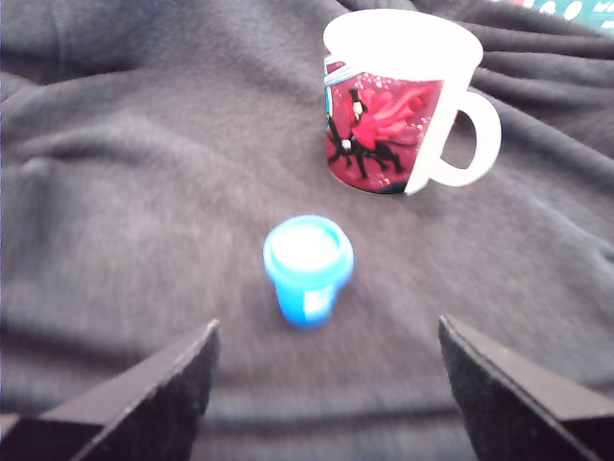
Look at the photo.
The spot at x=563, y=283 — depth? The spot at x=563, y=283 sits about 212 mm away.
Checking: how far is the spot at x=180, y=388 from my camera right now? 104 mm.
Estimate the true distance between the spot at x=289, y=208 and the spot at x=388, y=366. roughly 103 mm
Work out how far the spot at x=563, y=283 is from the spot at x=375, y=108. About 125 mm.
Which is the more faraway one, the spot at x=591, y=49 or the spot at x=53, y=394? I'd go with the spot at x=591, y=49.
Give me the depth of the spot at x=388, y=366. The spot at x=388, y=366 sits about 179 mm away.
